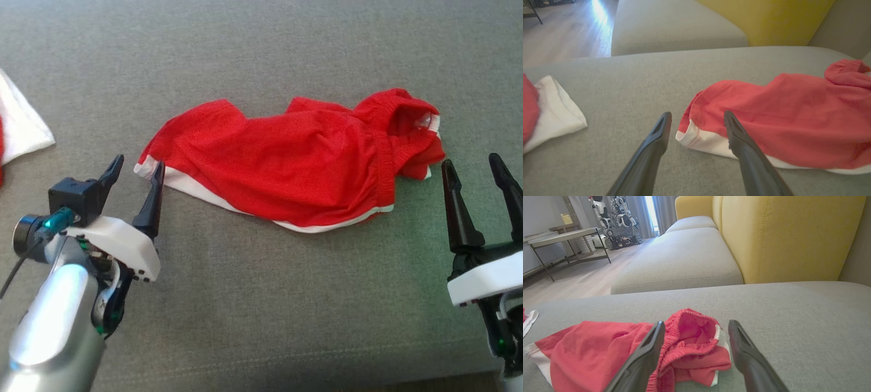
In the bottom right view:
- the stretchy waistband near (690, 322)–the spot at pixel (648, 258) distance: 0.659 metres.
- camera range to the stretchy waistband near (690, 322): 0.222 metres.
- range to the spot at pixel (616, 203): 3.072 metres.
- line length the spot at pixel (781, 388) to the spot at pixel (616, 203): 3.794 metres.
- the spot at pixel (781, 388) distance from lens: 0.057 metres.
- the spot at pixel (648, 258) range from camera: 0.801 metres.
